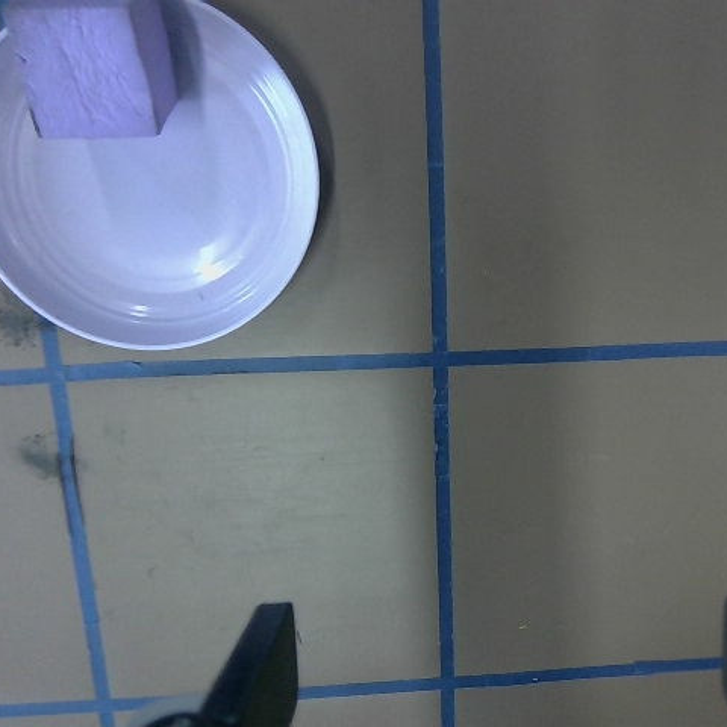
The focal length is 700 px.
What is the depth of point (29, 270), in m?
0.408
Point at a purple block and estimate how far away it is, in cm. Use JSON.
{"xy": [97, 61], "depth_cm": 33.7}
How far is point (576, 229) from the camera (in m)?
0.444
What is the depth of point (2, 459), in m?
0.446
